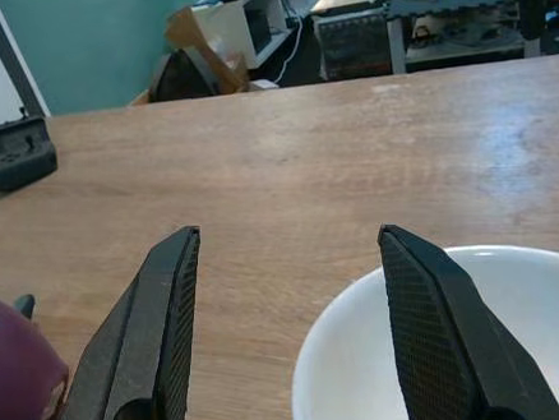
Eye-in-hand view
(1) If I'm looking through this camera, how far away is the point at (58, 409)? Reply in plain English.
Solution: The z-distance from the camera to the point at (58, 409) is 9.2 inches.
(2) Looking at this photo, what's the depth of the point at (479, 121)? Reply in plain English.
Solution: The range from the camera to the point at (479, 121) is 17.7 inches.
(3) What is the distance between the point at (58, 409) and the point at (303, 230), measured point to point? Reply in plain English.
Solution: The point at (303, 230) lies at a distance from the point at (58, 409) of about 7.9 inches.
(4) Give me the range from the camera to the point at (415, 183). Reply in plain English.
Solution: From the lens, the point at (415, 183) is about 15.6 inches away.
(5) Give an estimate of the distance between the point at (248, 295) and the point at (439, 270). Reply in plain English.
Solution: The actual distance between the point at (248, 295) and the point at (439, 270) is close to 9.9 inches.
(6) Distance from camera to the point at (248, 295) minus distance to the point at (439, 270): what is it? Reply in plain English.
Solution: The front-to-back separation from the point at (439, 270) back to the point at (248, 295) is 9.6 inches.
